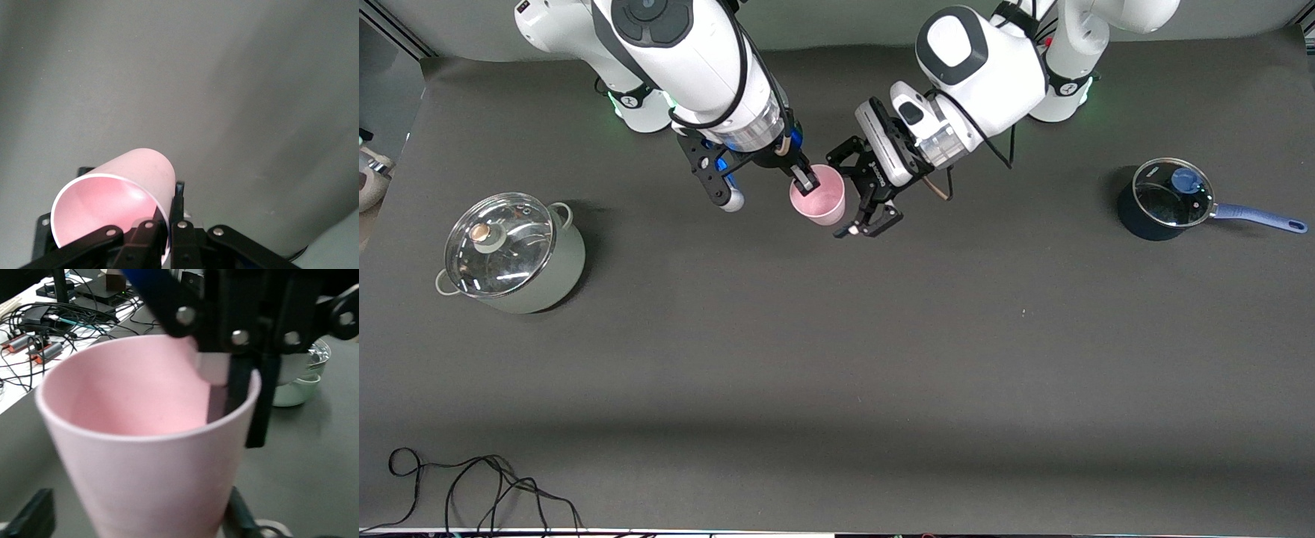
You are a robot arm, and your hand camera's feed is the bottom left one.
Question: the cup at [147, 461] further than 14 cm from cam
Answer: nope

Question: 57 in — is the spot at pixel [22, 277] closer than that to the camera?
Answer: yep

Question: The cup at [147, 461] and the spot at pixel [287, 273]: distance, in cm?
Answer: 8 cm

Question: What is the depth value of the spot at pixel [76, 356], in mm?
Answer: Its depth is about 135 mm.

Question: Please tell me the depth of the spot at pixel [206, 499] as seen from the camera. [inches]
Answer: Close to 4 in.

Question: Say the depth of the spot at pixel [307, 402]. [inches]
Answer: It's 34 in away.

